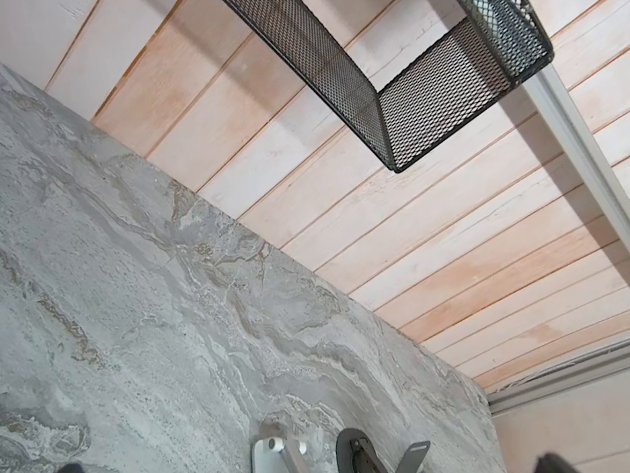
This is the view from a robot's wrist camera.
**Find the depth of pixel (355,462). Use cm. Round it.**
about 55 cm

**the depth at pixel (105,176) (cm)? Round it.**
about 47 cm

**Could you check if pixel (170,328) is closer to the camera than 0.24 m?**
no

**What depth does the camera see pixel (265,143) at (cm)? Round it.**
about 52 cm

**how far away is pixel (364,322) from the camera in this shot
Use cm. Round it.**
about 72 cm

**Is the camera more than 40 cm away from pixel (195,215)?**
yes

